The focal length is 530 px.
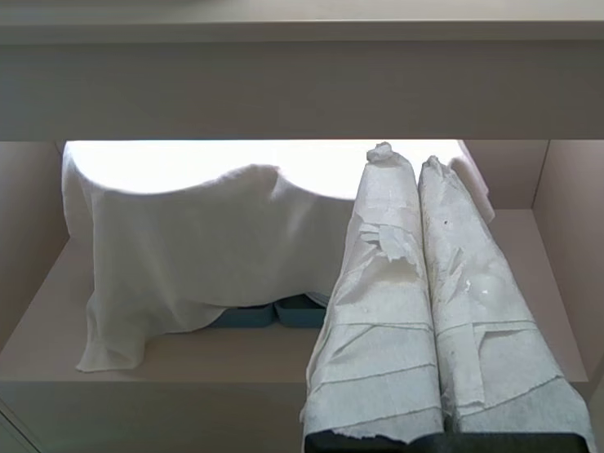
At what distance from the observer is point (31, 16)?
39.7cm

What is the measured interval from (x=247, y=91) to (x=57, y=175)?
2.033 feet

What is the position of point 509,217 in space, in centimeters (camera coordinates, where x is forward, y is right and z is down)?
(89.5, 36.6, -1.5)

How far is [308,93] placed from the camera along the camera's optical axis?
40.4 cm

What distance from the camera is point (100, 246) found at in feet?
2.277

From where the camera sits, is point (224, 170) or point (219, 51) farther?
point (224, 170)

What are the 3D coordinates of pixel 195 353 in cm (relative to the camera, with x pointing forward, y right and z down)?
(75.5, -14.2, 17.4)

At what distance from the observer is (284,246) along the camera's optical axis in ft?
2.138

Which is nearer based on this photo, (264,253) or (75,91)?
(75,91)

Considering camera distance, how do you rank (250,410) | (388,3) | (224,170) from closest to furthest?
(388,3)
(224,170)
(250,410)

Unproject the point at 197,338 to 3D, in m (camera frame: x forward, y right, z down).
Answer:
(0.771, -0.142, 0.156)

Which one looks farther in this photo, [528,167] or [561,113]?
[528,167]

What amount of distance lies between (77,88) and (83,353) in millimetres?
470

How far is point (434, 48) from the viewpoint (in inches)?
14.44

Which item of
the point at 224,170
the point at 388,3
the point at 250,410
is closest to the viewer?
the point at 388,3

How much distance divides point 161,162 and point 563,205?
1.847 ft

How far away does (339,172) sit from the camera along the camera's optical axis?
2.028 feet

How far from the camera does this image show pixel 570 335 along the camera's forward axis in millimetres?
711

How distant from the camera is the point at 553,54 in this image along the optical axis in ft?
1.181

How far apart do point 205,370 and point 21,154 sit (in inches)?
16.49

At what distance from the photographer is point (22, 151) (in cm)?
83.1

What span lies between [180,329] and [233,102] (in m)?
0.437

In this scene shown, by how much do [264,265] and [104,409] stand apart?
335mm
